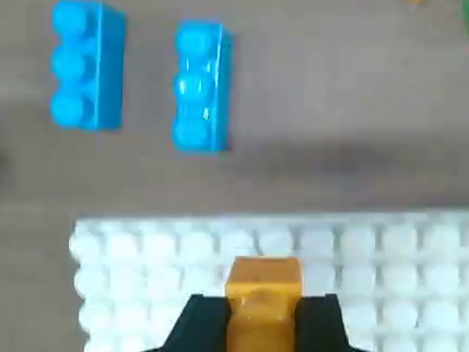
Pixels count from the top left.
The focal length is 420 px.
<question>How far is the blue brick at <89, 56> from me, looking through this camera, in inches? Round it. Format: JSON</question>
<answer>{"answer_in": 12}</answer>
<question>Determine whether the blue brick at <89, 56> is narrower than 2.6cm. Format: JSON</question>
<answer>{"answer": false}</answer>
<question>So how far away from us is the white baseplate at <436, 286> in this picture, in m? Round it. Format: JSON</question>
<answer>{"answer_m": 0.33}</answer>
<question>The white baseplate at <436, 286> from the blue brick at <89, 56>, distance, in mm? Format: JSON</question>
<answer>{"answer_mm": 316}</answer>
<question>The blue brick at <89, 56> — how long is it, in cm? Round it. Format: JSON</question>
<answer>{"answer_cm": 10}</answer>
